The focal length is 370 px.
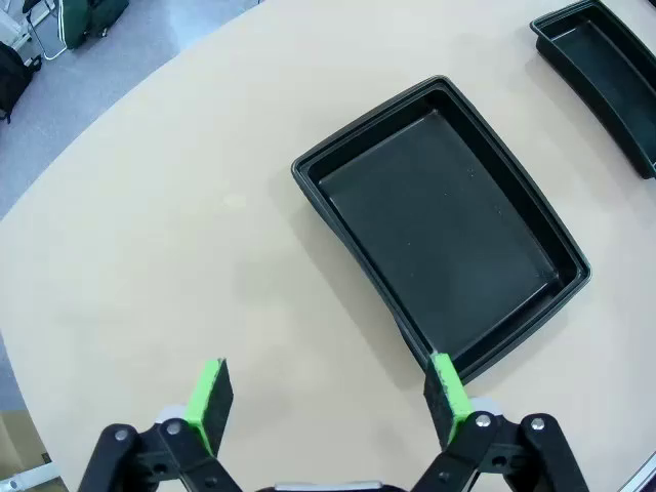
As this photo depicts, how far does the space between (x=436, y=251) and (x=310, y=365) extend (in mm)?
122

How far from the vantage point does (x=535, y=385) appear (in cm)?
23.3

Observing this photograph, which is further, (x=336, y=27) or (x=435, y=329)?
(x=336, y=27)

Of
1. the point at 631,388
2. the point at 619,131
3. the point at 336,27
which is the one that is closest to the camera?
the point at 631,388

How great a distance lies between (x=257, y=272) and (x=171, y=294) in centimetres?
7.6

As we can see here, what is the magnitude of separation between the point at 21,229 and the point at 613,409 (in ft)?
2.004

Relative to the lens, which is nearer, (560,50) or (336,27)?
(560,50)

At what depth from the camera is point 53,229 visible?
30.5 centimetres

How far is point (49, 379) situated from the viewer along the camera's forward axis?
27.6cm

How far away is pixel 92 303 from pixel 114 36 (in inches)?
74.50

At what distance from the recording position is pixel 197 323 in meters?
0.270

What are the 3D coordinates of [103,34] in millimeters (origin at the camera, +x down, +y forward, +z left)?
(-1135, 1434, 1188)

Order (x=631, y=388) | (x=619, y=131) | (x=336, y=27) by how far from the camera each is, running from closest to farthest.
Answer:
1. (x=631, y=388)
2. (x=619, y=131)
3. (x=336, y=27)

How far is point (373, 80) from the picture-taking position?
29.2cm

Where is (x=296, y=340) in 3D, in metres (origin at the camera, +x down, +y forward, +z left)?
(0.065, 0.260, 0.023)

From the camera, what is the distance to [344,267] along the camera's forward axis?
0.873 feet

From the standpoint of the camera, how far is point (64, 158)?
31.9 centimetres

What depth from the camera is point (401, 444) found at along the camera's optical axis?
23.8 cm

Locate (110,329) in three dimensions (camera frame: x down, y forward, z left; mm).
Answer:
(69, 278, 191)

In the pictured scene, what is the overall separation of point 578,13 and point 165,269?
47.7 cm

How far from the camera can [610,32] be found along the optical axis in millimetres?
266

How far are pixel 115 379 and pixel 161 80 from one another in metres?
0.289

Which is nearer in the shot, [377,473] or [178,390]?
[377,473]
